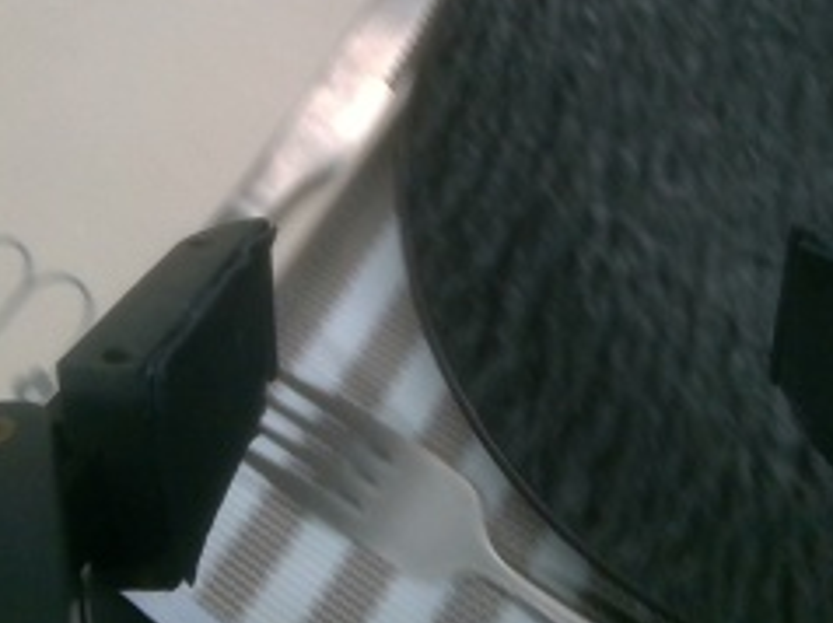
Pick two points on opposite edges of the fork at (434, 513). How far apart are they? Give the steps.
Physical span ≈ 2.2 cm
Endpoints: (400, 569), (457, 477)
Span in the image = sqrt((457 - 400)^2 + (569 - 477)^2) = 108 px
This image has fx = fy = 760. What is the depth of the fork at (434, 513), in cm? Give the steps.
Distance = focal length * physical span / span in the image = 760 * 2.2 / 108 = 15.5 cm
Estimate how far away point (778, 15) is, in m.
0.186
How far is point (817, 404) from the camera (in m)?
0.088
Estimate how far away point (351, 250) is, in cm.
18.7
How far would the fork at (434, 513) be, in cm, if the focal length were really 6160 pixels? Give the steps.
Distance = focal length * physical span / span in the image = 6160 * 2.2 / 108 = 125.5 cm
